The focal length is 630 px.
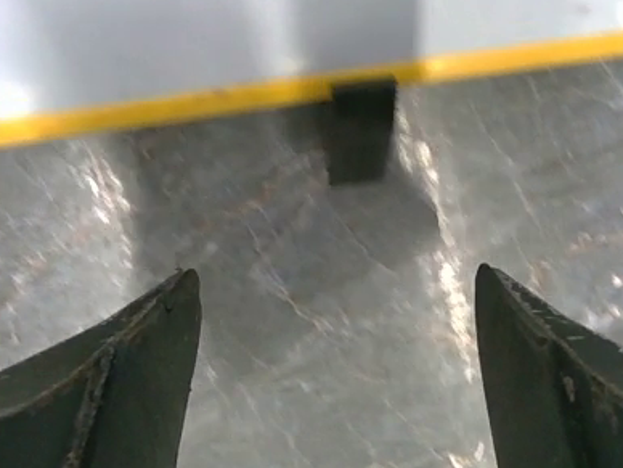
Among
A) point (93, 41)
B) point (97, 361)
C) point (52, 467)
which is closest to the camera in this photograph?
point (52, 467)

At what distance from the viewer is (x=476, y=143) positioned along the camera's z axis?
0.529ft

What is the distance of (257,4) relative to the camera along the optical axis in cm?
11.6

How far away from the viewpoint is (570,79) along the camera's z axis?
0.517 feet

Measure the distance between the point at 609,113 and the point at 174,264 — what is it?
121 mm

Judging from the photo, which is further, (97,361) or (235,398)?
(235,398)

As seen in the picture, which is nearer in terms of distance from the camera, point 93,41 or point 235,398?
point 93,41

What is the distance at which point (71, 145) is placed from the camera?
0.153 m

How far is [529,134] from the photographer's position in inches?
6.36

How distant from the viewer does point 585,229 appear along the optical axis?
0.563 feet

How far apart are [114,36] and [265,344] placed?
0.091 m

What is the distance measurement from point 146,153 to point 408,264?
0.242ft

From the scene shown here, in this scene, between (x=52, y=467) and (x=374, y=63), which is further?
(x=374, y=63)

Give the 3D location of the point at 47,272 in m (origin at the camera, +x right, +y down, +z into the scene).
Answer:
(-0.066, 0.010, 0.163)

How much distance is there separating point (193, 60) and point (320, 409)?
0.106m

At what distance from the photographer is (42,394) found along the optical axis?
0.081 metres

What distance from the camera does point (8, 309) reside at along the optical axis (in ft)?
0.541

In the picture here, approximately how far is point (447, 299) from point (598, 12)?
0.276ft

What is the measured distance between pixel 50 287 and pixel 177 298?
52mm

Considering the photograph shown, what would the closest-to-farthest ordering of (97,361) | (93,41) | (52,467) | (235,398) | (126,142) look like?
(52,467) → (97,361) → (93,41) → (126,142) → (235,398)

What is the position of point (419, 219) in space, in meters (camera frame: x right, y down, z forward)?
(0.029, -0.004, 0.167)

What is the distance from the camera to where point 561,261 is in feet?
0.572

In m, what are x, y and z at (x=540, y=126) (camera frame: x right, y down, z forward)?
(0.060, -0.028, 0.161)
